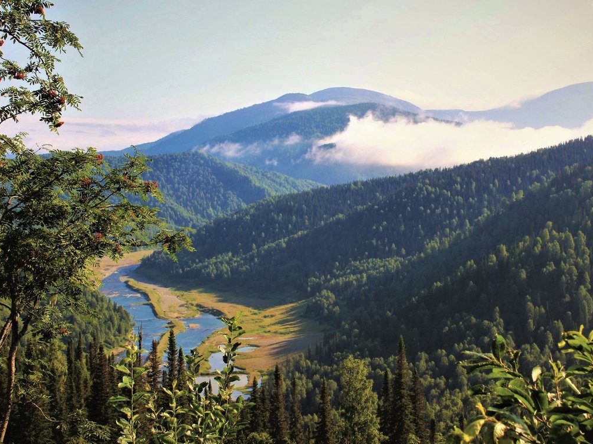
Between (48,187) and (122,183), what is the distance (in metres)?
1.99

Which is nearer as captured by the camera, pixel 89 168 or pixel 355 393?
pixel 89 168

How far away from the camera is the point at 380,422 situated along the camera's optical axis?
71549 mm

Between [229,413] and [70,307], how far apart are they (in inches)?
346

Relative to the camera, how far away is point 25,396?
15.7 m

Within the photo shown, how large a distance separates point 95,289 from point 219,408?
343 inches

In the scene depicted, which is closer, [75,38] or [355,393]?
[75,38]

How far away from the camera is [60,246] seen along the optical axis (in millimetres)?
14218

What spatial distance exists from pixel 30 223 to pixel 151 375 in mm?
62961

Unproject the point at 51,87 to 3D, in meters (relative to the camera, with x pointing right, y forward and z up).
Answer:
(-7.10, 15.11, 3.90)

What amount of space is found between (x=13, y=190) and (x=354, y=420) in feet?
201

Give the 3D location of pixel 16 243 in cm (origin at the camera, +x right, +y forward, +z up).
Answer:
(-743, 1383, -57)

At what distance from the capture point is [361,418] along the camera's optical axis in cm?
6782

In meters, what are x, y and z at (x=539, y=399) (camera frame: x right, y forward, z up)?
(2.13, 4.72, -1.56)

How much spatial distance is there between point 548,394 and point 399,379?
65004 millimetres

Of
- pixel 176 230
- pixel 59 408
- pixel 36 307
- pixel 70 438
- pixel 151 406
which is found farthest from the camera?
pixel 59 408

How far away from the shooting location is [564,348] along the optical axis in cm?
597

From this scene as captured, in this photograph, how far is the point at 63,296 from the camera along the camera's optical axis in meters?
15.0

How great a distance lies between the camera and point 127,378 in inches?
294

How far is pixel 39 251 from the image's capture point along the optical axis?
13823 mm

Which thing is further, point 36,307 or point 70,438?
point 70,438

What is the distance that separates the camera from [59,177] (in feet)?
47.5

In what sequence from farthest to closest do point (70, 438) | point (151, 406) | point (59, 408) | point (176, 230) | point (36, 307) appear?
1. point (59, 408)
2. point (70, 438)
3. point (176, 230)
4. point (36, 307)
5. point (151, 406)
